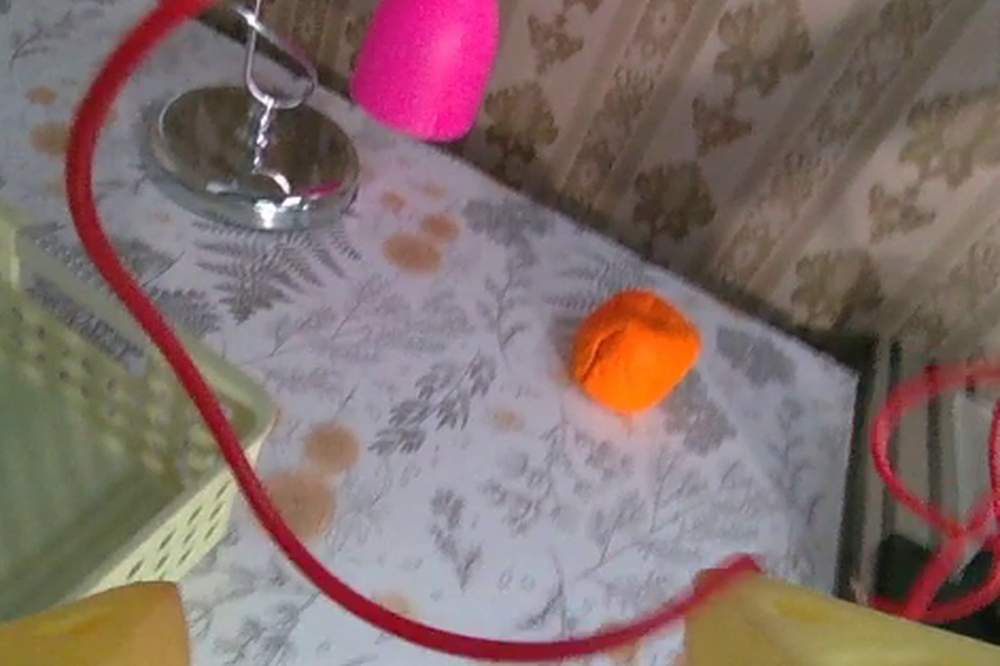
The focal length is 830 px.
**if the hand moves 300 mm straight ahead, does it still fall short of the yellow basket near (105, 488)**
no

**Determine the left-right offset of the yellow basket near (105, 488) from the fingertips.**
141 mm to the left

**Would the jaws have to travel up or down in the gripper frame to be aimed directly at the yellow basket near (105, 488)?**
down

